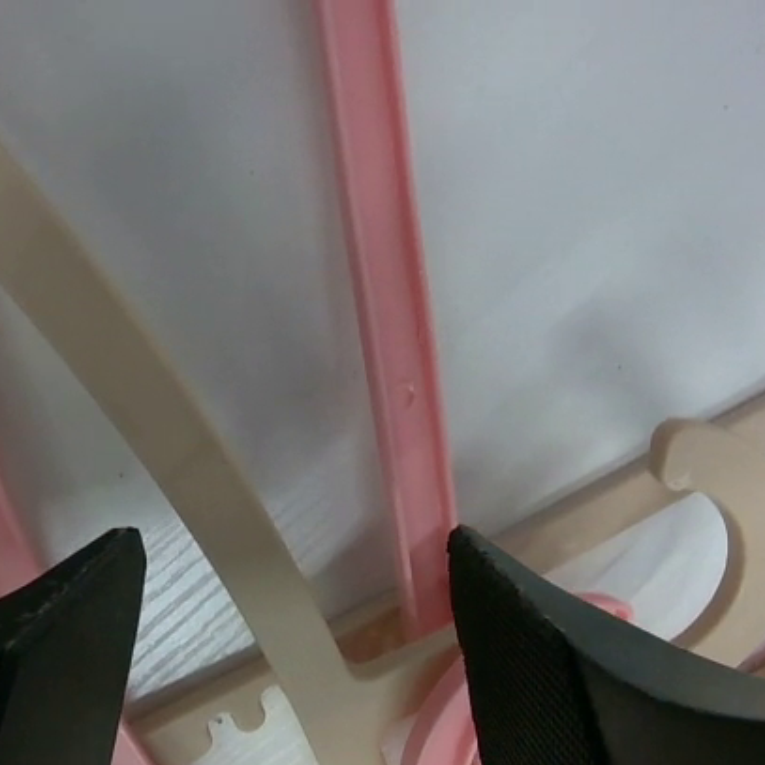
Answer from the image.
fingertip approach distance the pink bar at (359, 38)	78 millimeters
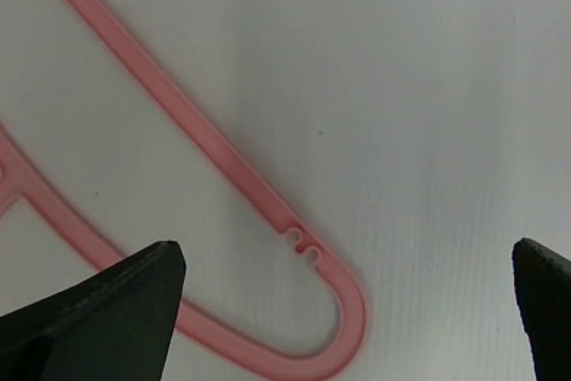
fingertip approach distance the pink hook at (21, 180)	136 millimeters
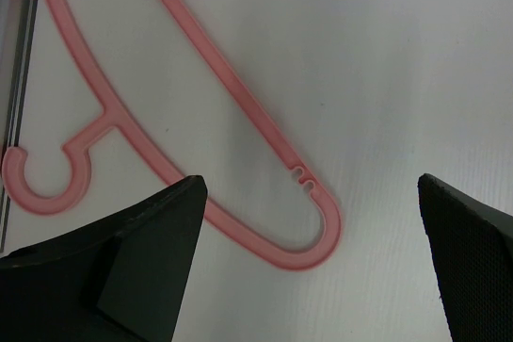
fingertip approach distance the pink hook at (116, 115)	140 millimeters
